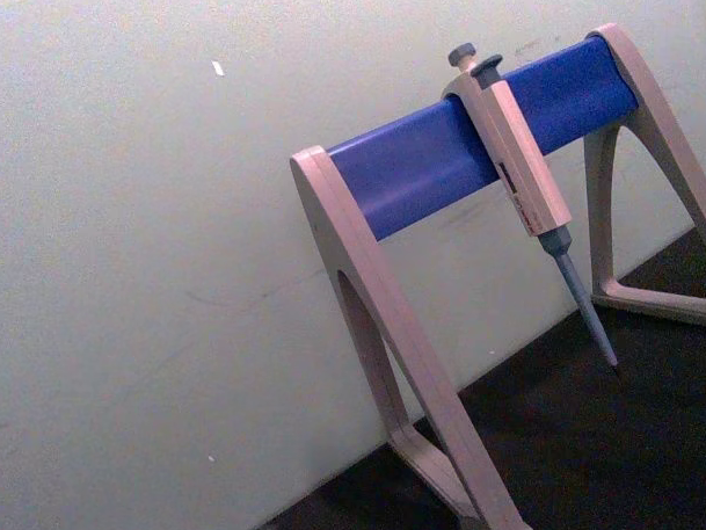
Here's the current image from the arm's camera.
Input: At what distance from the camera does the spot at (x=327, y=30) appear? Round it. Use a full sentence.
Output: The distance between the lens and the spot at (x=327, y=30) is 0.36 meters.
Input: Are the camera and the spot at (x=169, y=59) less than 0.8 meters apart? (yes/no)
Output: yes
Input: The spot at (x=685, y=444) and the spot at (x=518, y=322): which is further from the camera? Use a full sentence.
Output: Between the spot at (x=685, y=444) and the spot at (x=518, y=322), the more distant from the lens is the spot at (x=518, y=322).
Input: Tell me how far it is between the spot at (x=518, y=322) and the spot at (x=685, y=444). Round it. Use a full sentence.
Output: The estimated distance from the spot at (x=685, y=444) to the spot at (x=518, y=322) is 0.23 meters.
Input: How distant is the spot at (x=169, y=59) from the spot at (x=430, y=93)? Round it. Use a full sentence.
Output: The actual distance between the spot at (x=430, y=93) and the spot at (x=169, y=59) is close to 0.21 meters.
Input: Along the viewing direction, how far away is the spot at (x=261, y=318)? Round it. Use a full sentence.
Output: Looking through the camera, the spot at (x=261, y=318) is about 0.39 meters away.
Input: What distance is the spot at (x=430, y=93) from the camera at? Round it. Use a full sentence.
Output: Relative to the camera, the spot at (x=430, y=93) sits at a depth of 0.40 meters.
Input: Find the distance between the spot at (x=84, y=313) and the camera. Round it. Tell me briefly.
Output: The spot at (x=84, y=313) sits 0.34 meters from the camera.
